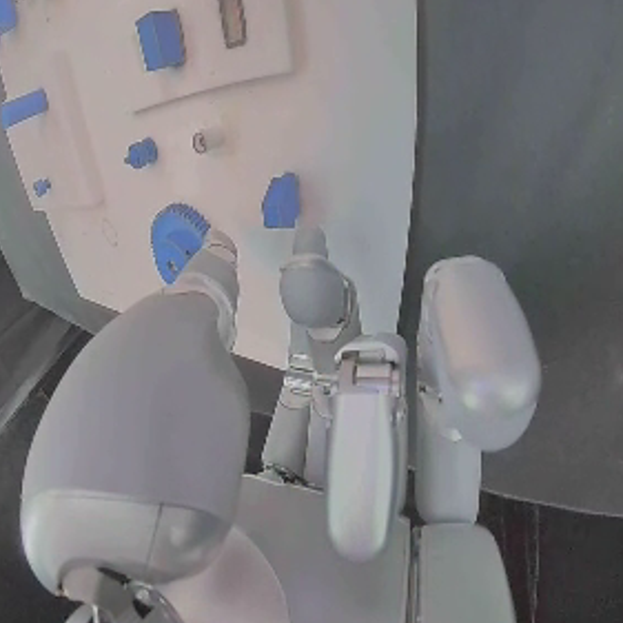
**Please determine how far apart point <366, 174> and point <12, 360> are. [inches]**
Point <12, 360> lies at a distance from point <366, 174> of about 61.1 inches.

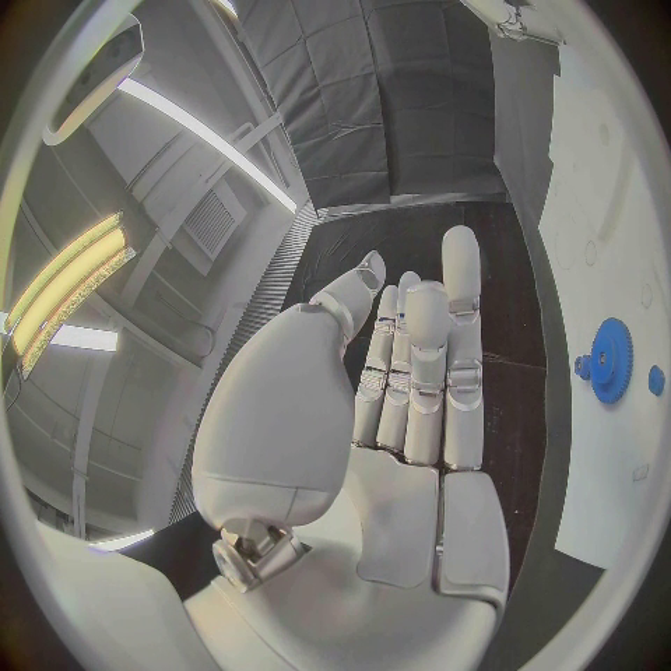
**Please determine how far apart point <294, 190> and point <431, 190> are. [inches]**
Point <431, 190> lies at a distance from point <294, 190> of about 65.2 inches.

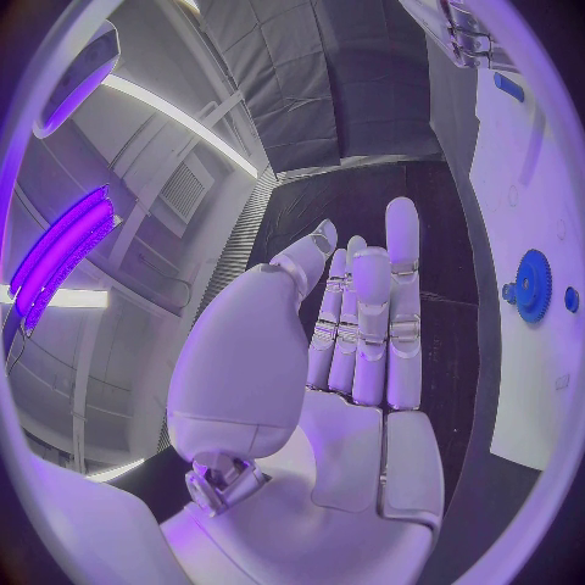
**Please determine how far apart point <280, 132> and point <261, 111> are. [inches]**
Point <261, 111> lies at a distance from point <280, 132> of about 8.7 inches.

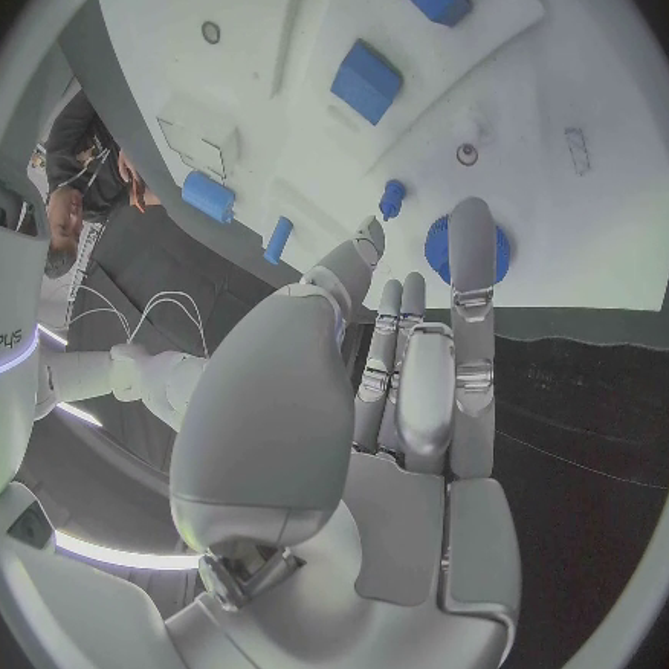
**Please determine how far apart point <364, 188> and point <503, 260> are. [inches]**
Point <503, 260> lies at a distance from point <364, 188> of about 3.9 inches.

